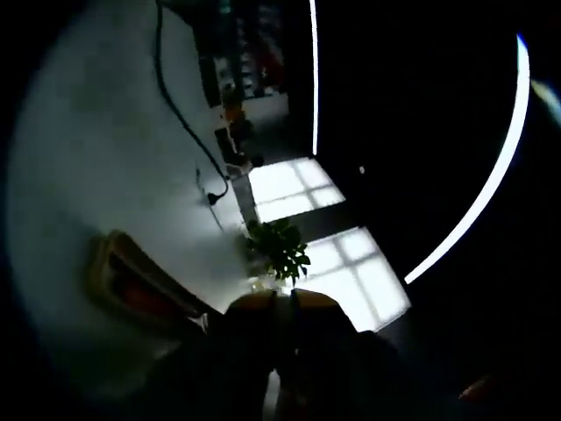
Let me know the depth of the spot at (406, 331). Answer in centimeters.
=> 187.9 cm.
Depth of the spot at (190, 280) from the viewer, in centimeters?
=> 22.2 cm.
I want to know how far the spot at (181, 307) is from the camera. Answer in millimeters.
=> 166 mm.
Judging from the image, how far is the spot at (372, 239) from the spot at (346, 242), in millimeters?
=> 500 mm.
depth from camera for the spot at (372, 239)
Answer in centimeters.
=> 297.2 cm.
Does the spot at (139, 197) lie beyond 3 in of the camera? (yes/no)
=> Yes.
